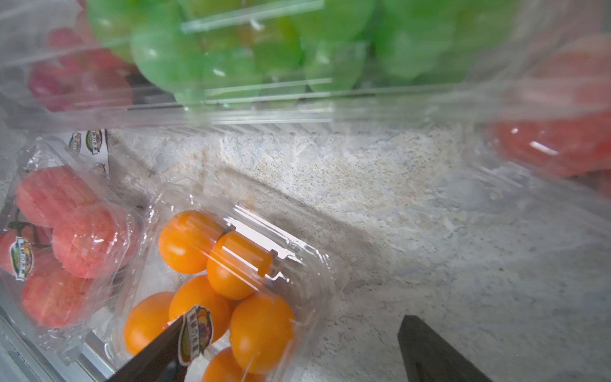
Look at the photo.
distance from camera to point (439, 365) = 6.5cm
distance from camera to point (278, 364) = 10.9cm
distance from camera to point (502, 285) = 9.3cm
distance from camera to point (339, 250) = 11.3cm
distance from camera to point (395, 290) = 10.5cm
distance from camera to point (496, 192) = 9.3cm
